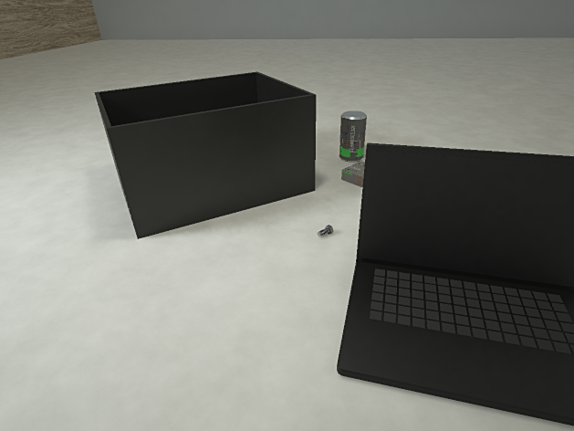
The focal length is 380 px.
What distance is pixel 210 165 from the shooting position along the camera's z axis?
0.73m

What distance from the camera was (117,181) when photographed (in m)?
0.96

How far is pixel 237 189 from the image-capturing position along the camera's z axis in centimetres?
78.4

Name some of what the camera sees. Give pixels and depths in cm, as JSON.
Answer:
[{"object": "can", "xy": [352, 135], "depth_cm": 97.7}, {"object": "laptop", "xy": [467, 278], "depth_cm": 58.9}]

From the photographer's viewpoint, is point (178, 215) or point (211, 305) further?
point (178, 215)

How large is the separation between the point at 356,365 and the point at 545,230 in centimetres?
33.0

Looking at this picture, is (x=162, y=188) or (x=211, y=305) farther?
(x=162, y=188)

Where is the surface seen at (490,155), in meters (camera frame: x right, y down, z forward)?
(0.275, -0.081, 0.512)

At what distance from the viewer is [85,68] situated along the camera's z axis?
241.3cm

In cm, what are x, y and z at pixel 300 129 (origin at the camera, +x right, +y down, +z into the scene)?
(2.8, -18.0, 78.8)

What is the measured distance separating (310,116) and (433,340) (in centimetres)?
49.2

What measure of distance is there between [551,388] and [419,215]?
262 mm

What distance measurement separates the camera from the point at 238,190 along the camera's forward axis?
0.79m

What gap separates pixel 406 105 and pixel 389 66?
33.01 inches

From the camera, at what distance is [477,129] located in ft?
3.99

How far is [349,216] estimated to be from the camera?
0.78m

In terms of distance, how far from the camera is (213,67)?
232.8cm

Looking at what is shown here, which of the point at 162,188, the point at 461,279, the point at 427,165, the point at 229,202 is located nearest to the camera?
the point at 427,165
